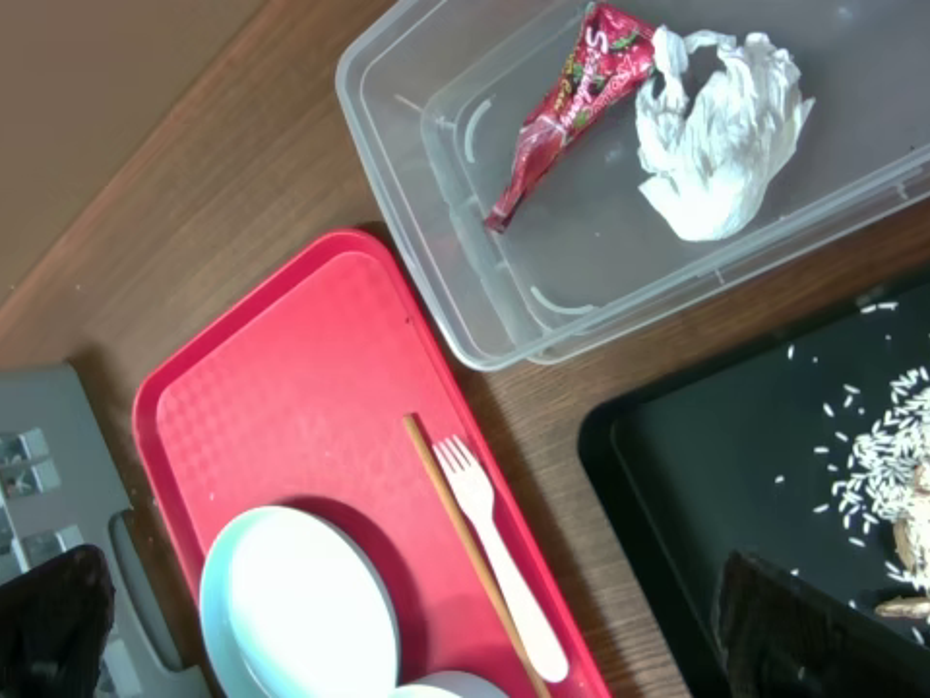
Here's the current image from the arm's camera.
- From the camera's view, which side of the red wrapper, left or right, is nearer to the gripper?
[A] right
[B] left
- B
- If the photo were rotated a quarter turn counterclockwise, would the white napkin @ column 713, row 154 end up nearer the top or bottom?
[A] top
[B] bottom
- A
